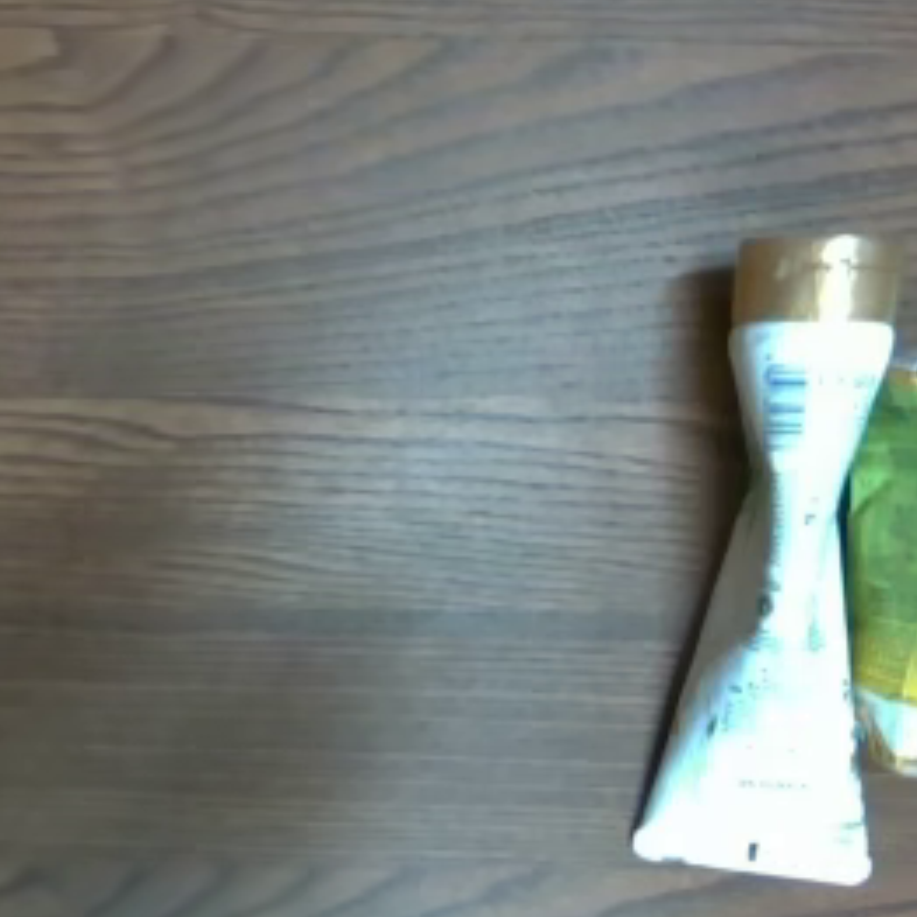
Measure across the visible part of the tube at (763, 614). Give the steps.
Real size ≈ 20.4 cm
Endpoints: (751, 869), (782, 239)
Size in the image = √((782 - 751)² + (869 - 239)²) = 631 px
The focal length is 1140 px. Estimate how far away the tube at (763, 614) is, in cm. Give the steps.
Depth = focal length · real size / size in the image = 1140 · 20.4 / 631 = 36.9 cm
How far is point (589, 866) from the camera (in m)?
0.404
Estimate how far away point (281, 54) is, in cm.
38.2
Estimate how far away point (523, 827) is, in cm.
40.3
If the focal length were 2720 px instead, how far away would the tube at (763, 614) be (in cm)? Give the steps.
Depth = focal length · real size / size in the image = 2720 · 20.4 / 631 = 87.9 cm
